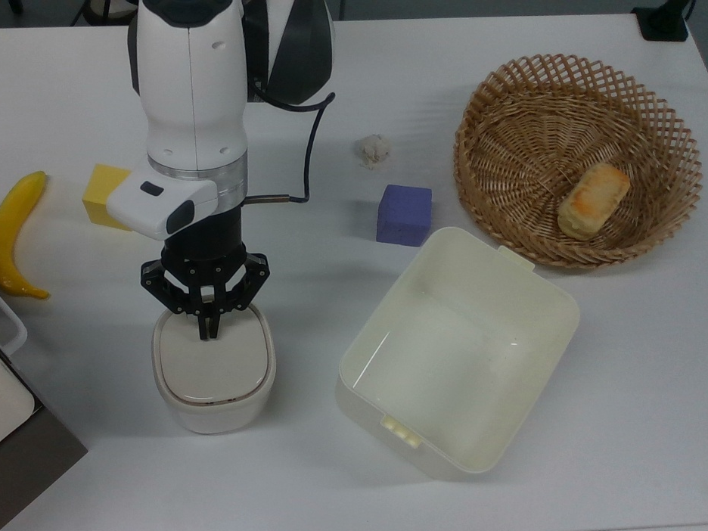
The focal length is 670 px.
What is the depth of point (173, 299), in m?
0.678
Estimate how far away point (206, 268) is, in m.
0.658
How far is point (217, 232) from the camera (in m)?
0.602
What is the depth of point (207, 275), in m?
0.664
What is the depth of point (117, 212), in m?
0.556
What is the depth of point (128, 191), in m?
0.560
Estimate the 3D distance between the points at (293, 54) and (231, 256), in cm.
19.5
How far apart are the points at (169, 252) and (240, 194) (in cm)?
9.4
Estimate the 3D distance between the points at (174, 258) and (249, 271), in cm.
7.9
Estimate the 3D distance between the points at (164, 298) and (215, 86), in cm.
24.3
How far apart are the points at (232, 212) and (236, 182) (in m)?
0.037
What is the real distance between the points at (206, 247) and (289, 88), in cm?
16.0
